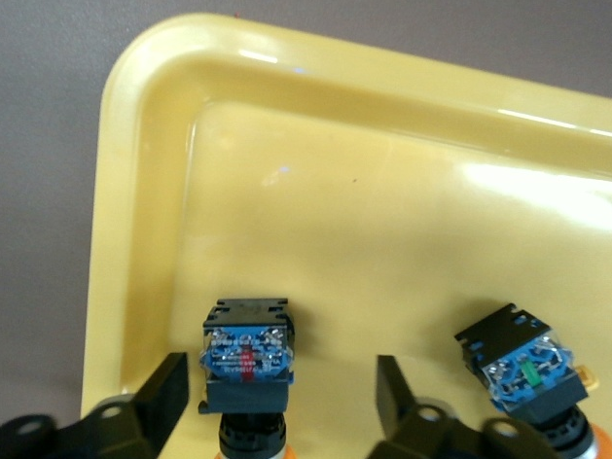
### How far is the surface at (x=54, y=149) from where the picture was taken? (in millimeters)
160 millimeters

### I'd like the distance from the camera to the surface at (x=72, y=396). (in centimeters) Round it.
18 centimeters

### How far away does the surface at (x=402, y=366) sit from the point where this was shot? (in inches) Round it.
7 inches

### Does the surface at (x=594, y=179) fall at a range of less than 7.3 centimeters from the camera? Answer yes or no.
no

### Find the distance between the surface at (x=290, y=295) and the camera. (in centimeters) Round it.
18 centimeters

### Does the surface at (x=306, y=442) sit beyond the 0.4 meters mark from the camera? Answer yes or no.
no

